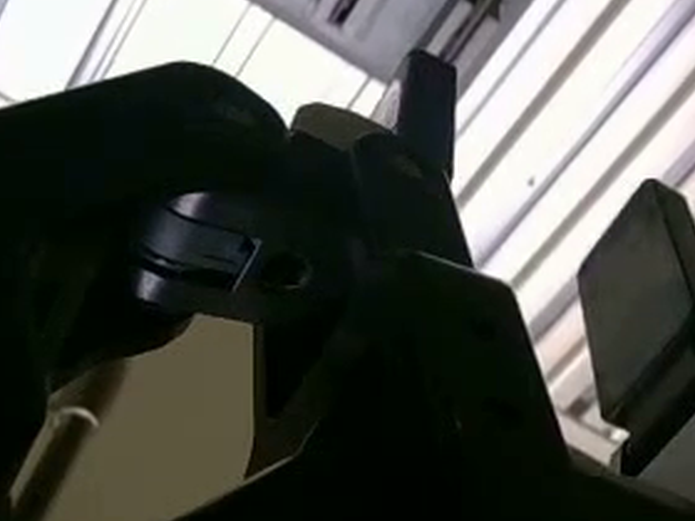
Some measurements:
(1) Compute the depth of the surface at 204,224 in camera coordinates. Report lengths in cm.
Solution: The camera is 10.6 cm from the surface at 204,224.
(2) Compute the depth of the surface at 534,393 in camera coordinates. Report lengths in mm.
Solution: It's about 84 mm away.
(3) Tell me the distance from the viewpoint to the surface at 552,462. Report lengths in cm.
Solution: It's roughly 7.7 cm from the lens.
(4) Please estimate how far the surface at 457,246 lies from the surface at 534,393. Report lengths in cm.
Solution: They're about 2.9 cm apart.
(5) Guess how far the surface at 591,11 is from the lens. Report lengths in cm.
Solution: Estimated at 32.4 cm.
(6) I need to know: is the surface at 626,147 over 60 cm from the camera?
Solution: no
